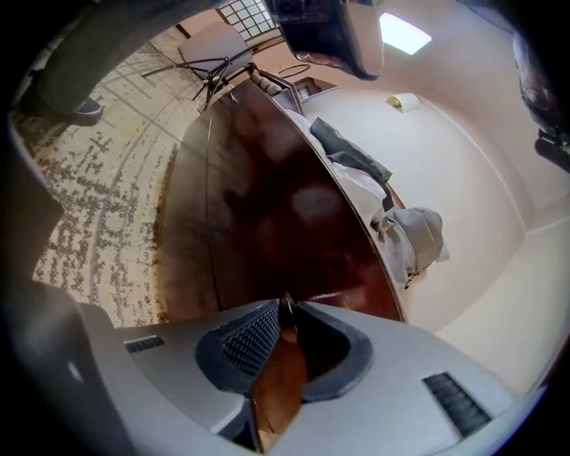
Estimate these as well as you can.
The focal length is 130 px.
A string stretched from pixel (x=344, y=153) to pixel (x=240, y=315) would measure 47.0cm.
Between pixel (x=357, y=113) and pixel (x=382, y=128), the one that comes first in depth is pixel (x=382, y=128).
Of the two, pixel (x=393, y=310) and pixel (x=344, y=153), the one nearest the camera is pixel (x=393, y=310).
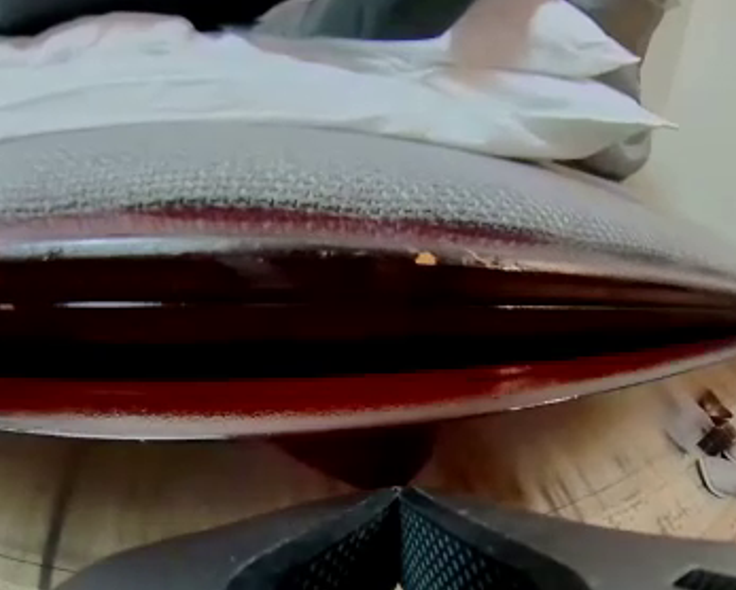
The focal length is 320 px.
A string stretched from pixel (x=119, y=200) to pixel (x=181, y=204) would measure 1.9cm.
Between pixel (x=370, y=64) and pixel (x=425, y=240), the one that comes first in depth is pixel (x=425, y=240).
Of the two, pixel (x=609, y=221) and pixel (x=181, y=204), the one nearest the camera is pixel (x=181, y=204).
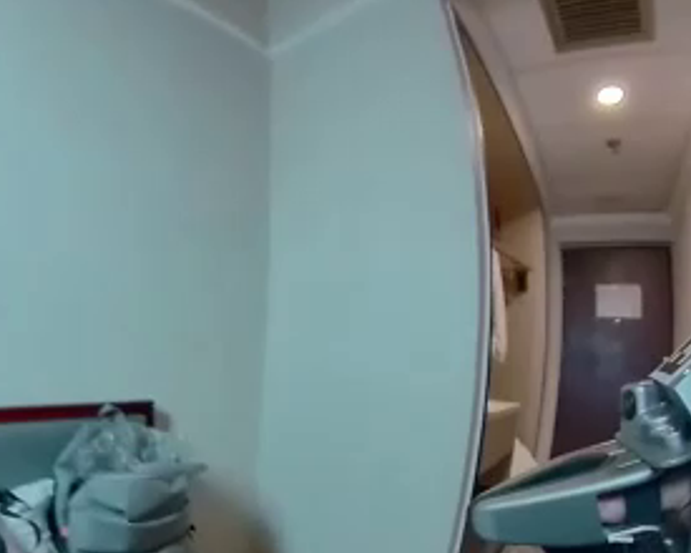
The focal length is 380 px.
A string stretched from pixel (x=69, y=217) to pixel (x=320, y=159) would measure 77.2cm.
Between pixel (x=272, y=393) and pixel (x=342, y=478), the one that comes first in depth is pixel (x=342, y=478).
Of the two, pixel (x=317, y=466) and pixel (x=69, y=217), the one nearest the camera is pixel (x=69, y=217).
